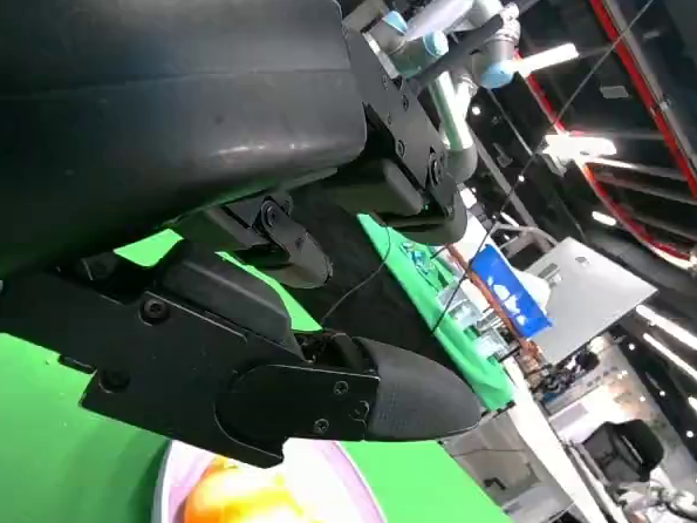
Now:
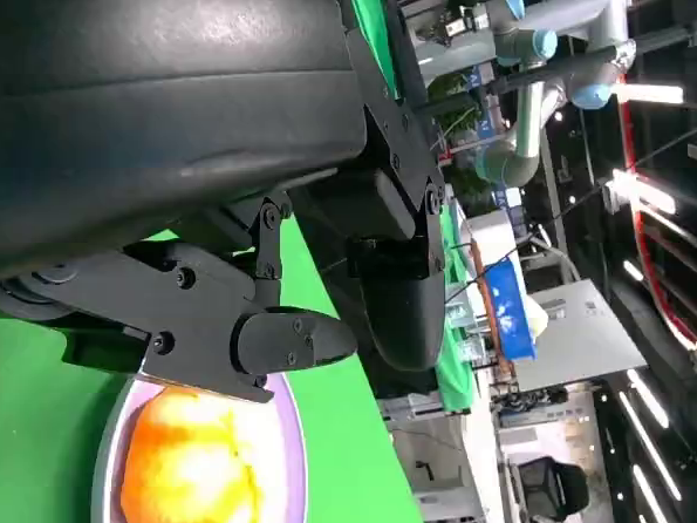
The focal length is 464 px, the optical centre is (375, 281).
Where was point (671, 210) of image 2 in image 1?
[613, 151]
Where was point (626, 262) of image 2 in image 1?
[593, 213]
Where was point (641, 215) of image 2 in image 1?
[588, 166]
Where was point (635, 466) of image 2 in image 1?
[690, 398]
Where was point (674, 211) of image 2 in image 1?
[615, 151]
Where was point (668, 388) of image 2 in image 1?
[685, 312]
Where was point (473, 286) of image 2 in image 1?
[466, 282]
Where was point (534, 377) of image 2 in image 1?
[560, 343]
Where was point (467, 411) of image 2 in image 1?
[512, 403]
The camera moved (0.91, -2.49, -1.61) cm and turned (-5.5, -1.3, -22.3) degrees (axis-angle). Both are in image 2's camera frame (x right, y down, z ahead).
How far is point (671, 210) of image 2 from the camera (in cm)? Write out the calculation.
In image 1: (613, 151)
Lens distortion: small
With the camera's turn undone = (613, 151) rotated by (5.5, 1.3, 22.3) degrees = (673, 208)
Parallax in x = 673 - 671 = 2 px, too small to triangulate
Depth: about 506.9 cm
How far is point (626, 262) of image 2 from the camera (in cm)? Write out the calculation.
In image 1: (593, 213)
Lens distortion: small
With the camera's turn undone = (593, 213) rotated by (5.5, 1.3, 22.3) degrees = (626, 259)
Parallax in y = 259 - 262 = -3 px, too small to triangulate
Depth: about 584.8 cm
